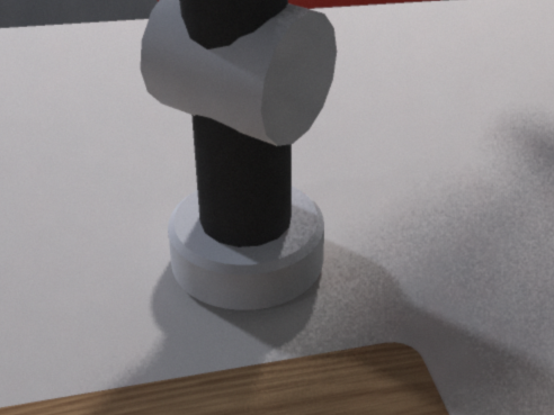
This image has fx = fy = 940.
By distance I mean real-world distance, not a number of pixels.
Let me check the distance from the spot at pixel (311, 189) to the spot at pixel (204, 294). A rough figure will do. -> Around 13 centimetres, point to point.
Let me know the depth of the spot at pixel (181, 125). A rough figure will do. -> Somewhere near 72 centimetres.
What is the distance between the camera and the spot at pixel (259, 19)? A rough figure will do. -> Its depth is about 46 centimetres.
